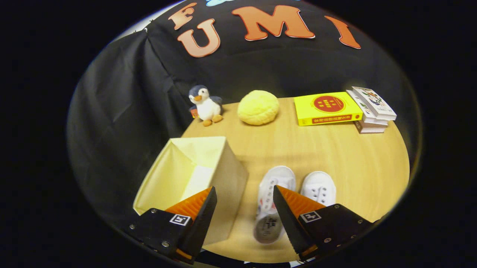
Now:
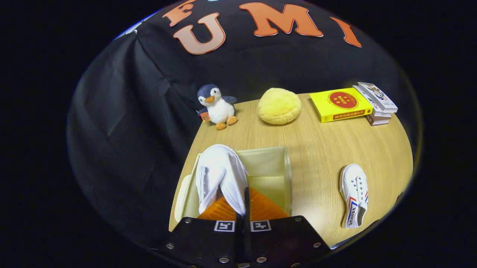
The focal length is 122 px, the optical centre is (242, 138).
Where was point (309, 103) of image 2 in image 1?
[293, 106]
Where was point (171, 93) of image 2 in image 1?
[173, 91]
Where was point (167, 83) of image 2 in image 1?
[171, 81]
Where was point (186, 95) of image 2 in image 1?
[186, 93]
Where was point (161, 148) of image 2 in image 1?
[158, 139]
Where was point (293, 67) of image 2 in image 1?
[283, 71]
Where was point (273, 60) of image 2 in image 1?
[264, 63]
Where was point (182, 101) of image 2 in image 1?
[183, 98]
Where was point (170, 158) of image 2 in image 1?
hidden
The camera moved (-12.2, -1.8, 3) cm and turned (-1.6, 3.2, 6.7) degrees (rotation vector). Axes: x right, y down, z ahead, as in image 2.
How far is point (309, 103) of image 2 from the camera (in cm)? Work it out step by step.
In image 1: (293, 106)
Lens distortion: too large to triangulate
Depth ≈ 47.4 cm
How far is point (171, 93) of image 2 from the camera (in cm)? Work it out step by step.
In image 1: (173, 91)
Lens distortion: too large to triangulate
Depth ≈ 70.8 cm
